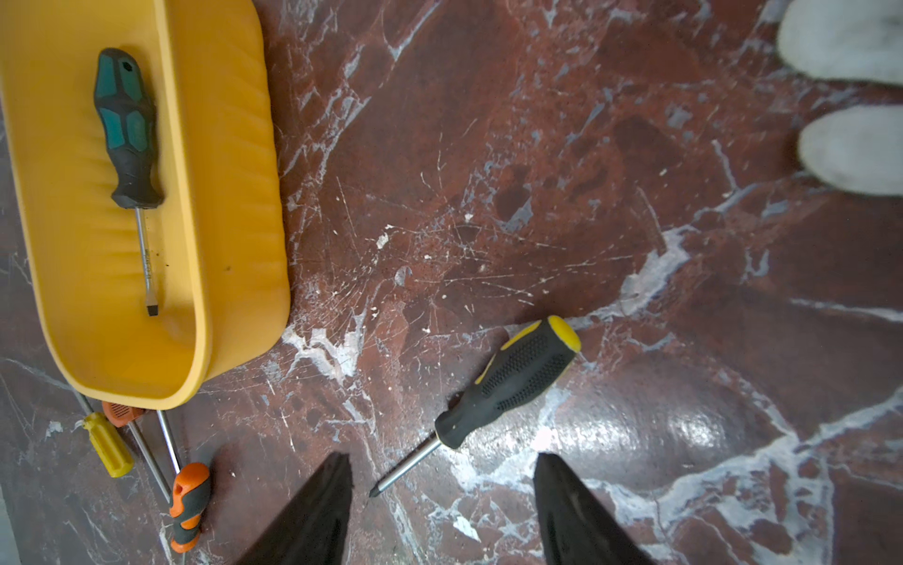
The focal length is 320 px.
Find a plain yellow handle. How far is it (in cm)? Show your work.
Position in the image: (108, 444)
Opposite edges: (91, 413), (125, 474)
Size in the image = √((125 − 91)² + (474 − 413)²) = 70 px
True size ≈ 6.8 cm
Distance = focal length × true size ÷ size in the image = 320 × 6.8 ÷ 70 = 31.1 cm
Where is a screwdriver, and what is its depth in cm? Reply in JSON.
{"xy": [537, 354], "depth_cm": 13.3}
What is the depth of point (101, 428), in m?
0.306
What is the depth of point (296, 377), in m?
0.219
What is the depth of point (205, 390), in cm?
25.7
